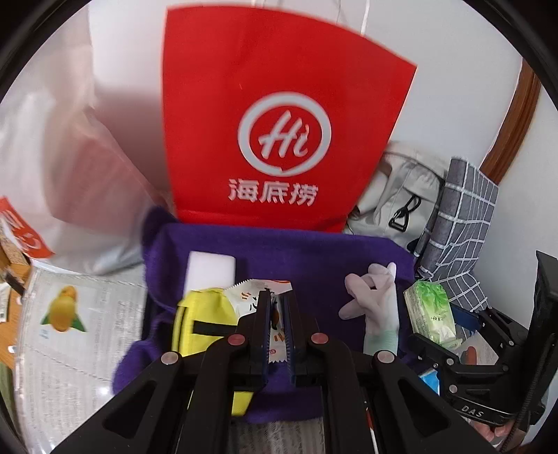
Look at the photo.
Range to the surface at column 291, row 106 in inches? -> 6.0
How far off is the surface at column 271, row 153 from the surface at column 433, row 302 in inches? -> 8.4
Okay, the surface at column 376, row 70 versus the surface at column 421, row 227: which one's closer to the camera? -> surface at column 376, row 70
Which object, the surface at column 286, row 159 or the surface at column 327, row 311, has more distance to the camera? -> surface at column 327, row 311
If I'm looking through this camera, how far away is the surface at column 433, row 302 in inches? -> 6.3
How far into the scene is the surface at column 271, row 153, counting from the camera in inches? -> 7.4
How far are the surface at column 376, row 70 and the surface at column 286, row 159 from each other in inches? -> 5.0
